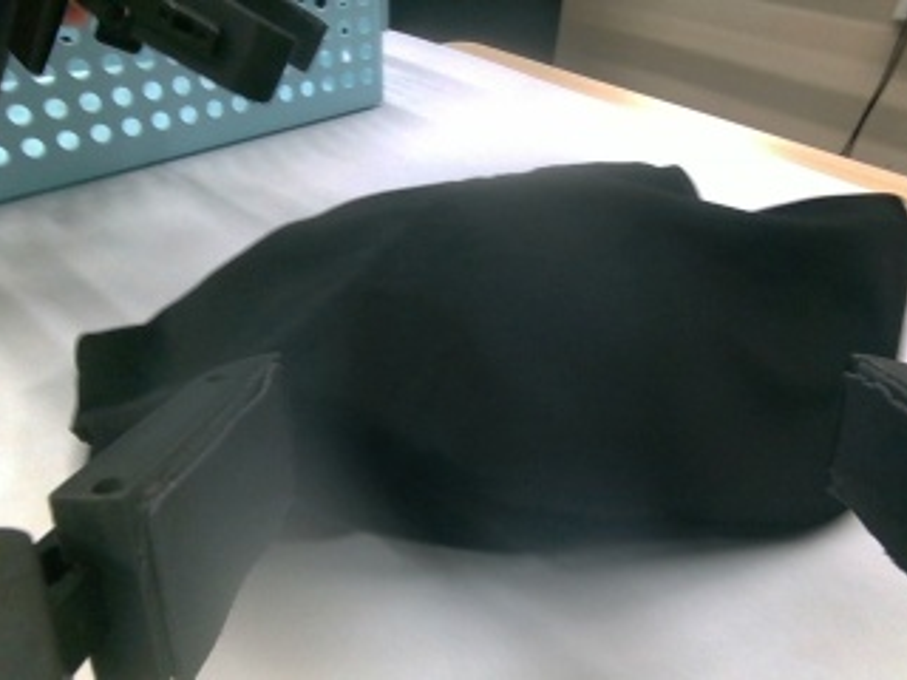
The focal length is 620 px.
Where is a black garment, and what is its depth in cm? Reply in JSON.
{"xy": [474, 403], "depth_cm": 16.6}
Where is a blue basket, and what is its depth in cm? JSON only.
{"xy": [117, 111], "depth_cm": 30.9}
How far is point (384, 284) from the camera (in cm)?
17.3
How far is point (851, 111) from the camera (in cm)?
128.3
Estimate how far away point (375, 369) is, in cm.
16.6
